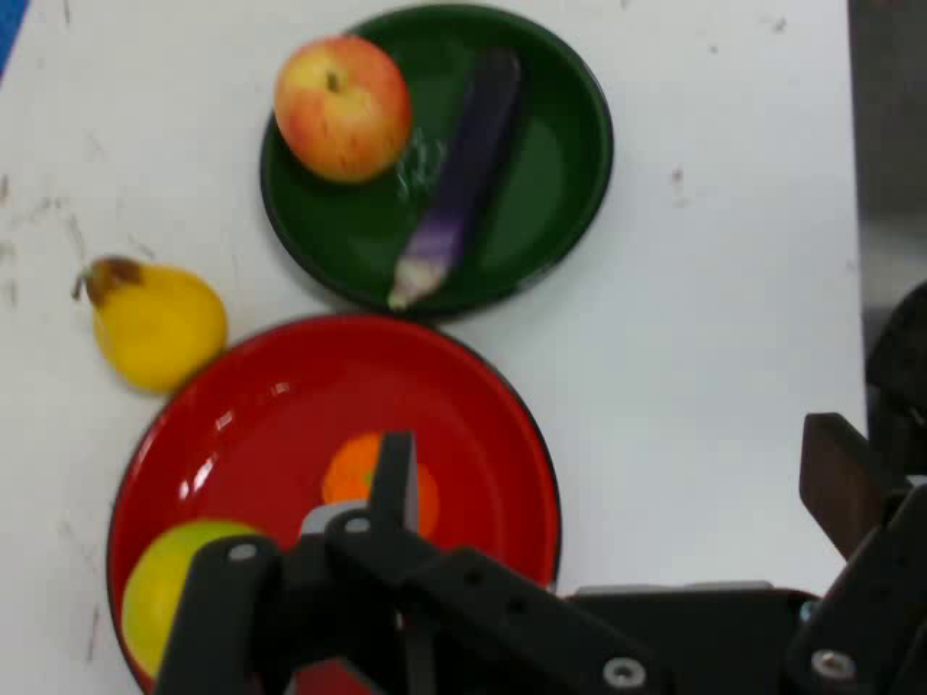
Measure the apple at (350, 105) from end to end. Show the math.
True size ~ 7.9 cm
Endpoints: (284, 139), (403, 79)
Size in pixels = sqrt((403 - 284)**2 + (139 - 79)**2) = 133 px
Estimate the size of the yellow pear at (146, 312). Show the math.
True size ~ 7.8 cm
Endpoints: (95, 260), (200, 366)
Size in pixels = sqrt((200 - 95)**2 + (366 - 260)**2) = 149 px
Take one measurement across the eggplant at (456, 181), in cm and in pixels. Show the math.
True size ~ 3.1 cm
Endpoints: (439, 174), (488, 194)
Size in pixels = sqrt((488 - 439)**2 + (194 - 174)**2) = 53 px
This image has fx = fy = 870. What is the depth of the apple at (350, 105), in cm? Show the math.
Distance = focal length * true size / size in pixels = 870 * 7.9 / 133 = 51.7 cm
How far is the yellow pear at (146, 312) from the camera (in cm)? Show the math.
Distance = focal length * true size / size in pixels = 870 * 7.8 / 149 = 45.5 cm
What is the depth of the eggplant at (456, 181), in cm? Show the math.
Distance = focal length * true size / size in pixels = 870 * 3.1 / 53 = 50.9 cm
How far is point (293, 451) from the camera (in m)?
0.49
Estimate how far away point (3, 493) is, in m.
0.51
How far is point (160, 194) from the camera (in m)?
0.58
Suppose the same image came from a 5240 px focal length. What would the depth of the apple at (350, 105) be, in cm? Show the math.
Distance = focal length * true size / size in pixels = 5240 * 7.9 / 133 = 311.2 cm
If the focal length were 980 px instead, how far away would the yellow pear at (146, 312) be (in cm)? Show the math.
Distance = focal length * true size / size in pixels = 980 * 7.8 / 149 = 51.3 cm
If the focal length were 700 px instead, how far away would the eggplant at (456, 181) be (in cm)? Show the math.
Distance = focal length * true size / size in pixels = 700 * 3.1 / 53 = 40.9 cm
